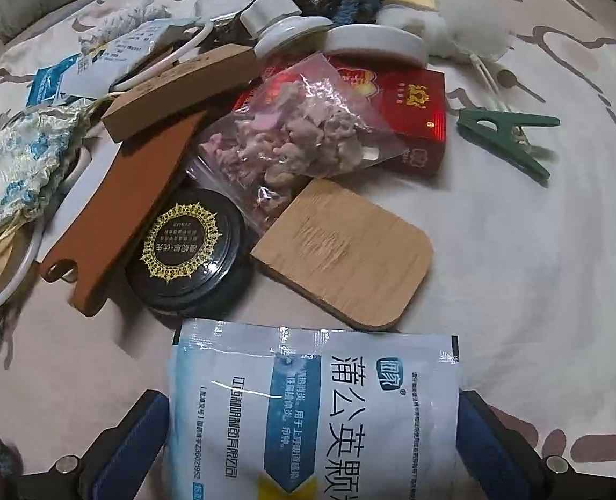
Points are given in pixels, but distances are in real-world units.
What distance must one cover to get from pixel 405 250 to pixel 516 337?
0.053 metres

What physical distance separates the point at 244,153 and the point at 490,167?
106 mm

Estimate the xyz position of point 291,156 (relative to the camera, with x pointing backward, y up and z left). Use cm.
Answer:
(-11.7, 3.4, 0.6)

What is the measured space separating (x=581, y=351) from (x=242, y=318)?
133 millimetres

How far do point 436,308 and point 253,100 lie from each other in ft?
0.345

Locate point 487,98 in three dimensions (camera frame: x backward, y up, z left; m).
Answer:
(-0.153, 0.089, -0.098)

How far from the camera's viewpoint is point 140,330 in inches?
4.45

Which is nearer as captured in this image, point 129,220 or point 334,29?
point 129,220

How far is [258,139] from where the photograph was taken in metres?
0.117

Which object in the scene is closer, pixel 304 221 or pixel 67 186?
pixel 304 221

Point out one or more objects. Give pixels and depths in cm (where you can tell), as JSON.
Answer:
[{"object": "red box", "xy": [416, 101], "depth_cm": 12.3}, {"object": "green clothes peg", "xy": [507, 136], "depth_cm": 13.0}, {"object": "floral pouch", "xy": [8, 171]}]

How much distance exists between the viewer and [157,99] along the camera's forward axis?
0.121 meters

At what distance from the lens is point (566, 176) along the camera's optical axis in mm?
129

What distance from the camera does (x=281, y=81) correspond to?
119 millimetres

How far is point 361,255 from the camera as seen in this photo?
0.110 m

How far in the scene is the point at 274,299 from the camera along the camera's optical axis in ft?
0.372

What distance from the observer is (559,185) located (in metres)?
0.127

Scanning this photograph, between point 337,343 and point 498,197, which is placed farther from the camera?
point 498,197
